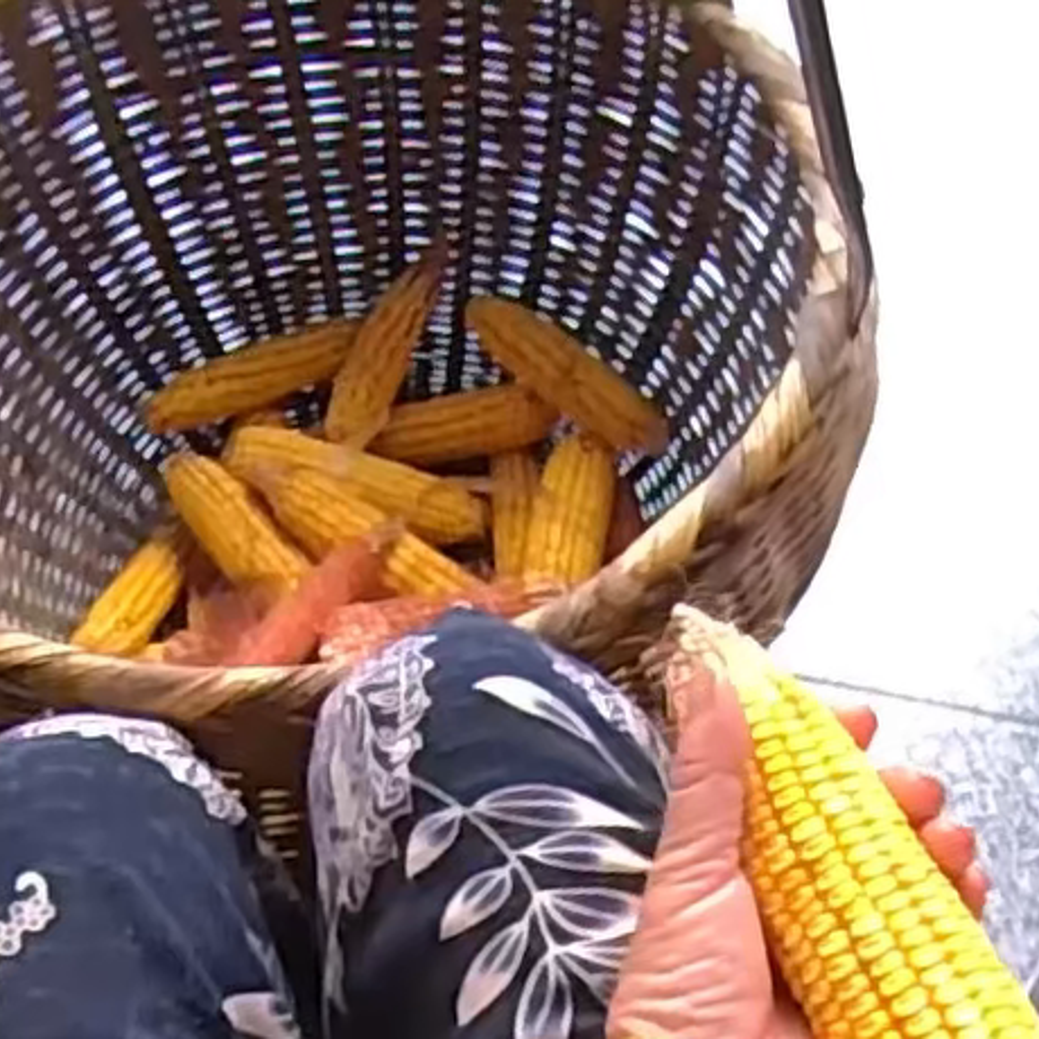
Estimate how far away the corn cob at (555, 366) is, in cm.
87.4
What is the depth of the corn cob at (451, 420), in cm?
90.9
